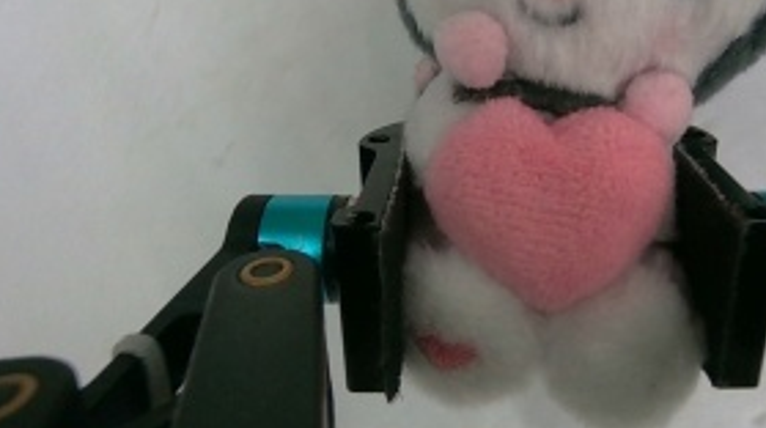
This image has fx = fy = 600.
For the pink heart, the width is 0.9 inches.
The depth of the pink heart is 2.3 inches.
